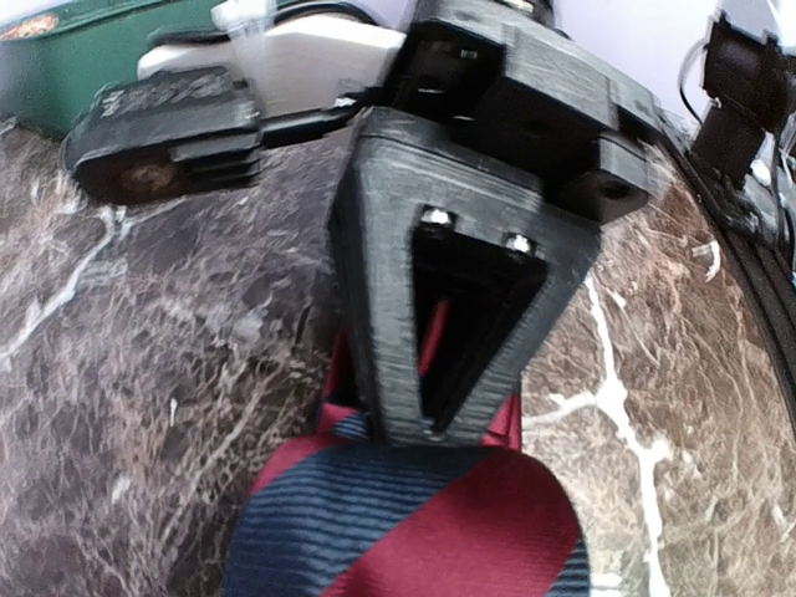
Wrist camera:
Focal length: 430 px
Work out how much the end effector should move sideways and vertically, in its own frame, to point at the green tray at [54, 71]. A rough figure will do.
The sideways and vertical offset from the gripper's axis to the green tray at [54, 71] is 21 centimeters left and 14 centimeters up.
